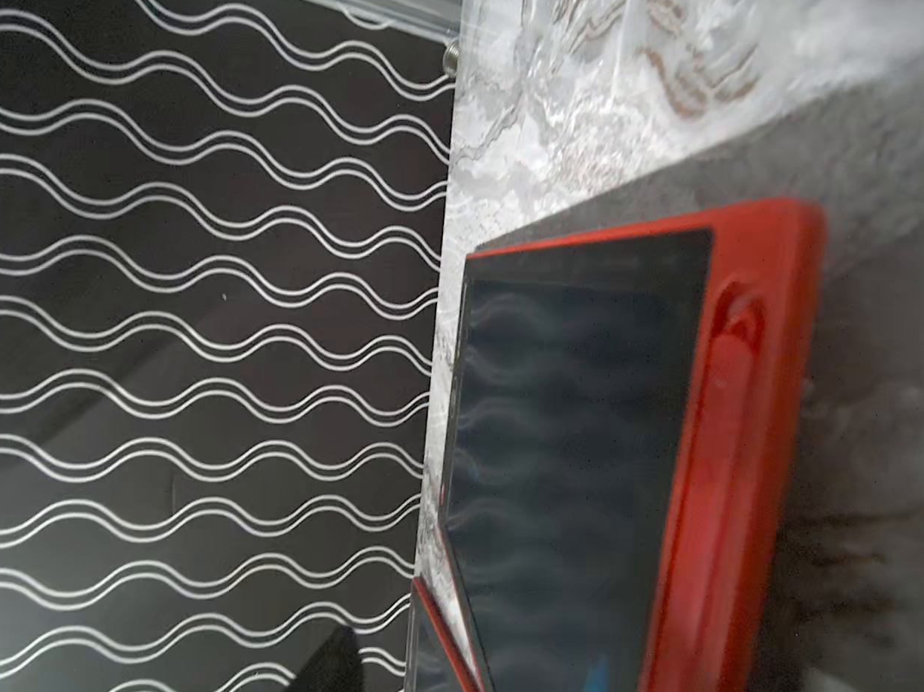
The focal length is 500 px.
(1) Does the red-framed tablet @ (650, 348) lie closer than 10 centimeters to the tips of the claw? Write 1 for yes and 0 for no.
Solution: 1
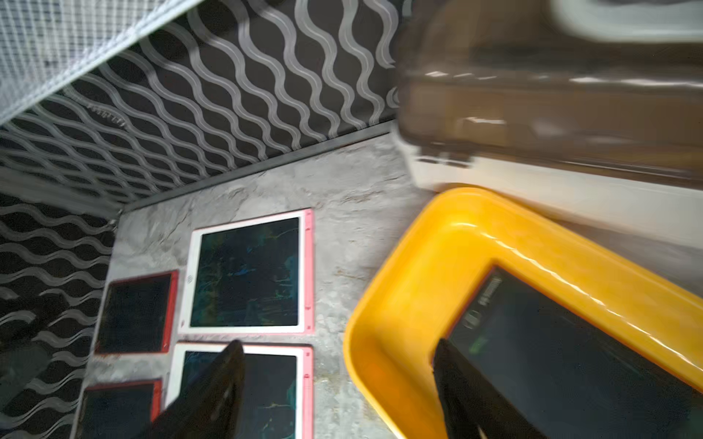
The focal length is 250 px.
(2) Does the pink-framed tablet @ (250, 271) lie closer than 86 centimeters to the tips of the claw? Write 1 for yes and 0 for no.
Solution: 1
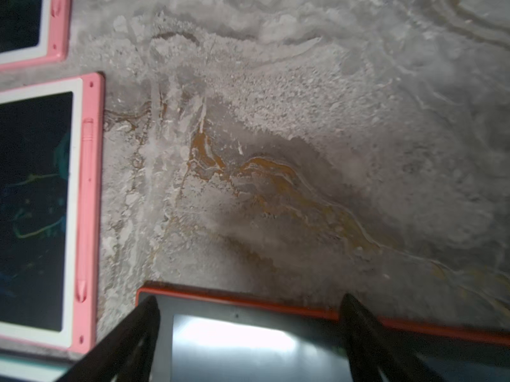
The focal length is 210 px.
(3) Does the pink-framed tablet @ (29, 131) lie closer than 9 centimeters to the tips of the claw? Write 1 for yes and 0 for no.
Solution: 0
